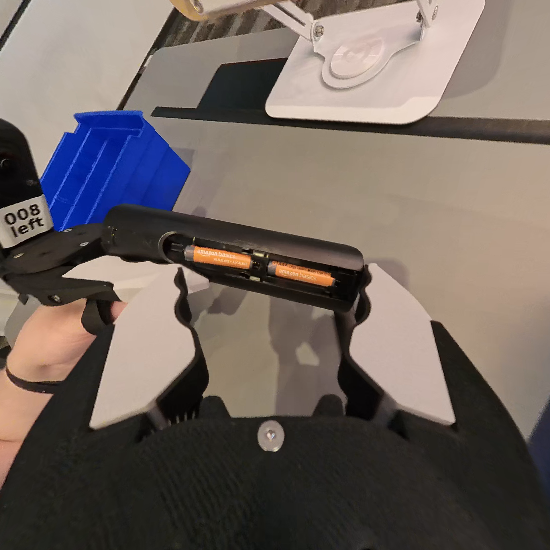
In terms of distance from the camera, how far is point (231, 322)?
0.917 feet

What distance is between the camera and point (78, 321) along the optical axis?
17.2 centimetres

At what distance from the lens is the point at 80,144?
1.337 feet

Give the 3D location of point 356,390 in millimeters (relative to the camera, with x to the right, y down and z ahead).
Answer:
(25, 35, 70)

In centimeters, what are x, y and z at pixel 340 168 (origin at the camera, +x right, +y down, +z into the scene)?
(7.7, -12.5, 27.0)

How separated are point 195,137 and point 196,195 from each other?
0.124 metres

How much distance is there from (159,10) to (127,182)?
324.7 cm

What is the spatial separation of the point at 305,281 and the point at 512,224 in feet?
0.617

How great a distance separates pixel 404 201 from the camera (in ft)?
0.756

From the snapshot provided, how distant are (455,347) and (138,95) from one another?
751mm

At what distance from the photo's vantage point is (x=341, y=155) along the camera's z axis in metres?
0.274

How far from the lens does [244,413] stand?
24.3cm

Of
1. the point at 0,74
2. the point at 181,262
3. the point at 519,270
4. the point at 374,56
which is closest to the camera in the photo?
the point at 181,262

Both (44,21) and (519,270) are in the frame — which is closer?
(519,270)

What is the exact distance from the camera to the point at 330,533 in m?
0.038

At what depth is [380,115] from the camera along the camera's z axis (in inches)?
10.25

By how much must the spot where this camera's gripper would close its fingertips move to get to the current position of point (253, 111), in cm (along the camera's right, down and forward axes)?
(-3.3, -24.9, 21.5)

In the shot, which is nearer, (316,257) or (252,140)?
(316,257)

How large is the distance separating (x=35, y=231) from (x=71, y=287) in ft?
0.294

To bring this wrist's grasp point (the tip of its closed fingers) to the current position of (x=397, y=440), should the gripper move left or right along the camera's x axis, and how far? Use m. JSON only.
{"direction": "right", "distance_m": 0.028}

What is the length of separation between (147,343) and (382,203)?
0.244 meters

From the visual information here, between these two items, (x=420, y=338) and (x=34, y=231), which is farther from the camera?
(x=34, y=231)

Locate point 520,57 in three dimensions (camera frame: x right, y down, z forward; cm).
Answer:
(23.2, -20.6, 21.9)

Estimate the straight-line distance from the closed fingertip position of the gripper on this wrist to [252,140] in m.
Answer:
0.281

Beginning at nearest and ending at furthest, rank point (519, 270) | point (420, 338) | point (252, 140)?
1. point (420, 338)
2. point (519, 270)
3. point (252, 140)

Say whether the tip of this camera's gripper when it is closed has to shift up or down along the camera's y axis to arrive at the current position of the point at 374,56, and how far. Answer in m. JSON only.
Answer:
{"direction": "up", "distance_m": 0.254}

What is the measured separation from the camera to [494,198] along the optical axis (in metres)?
0.199
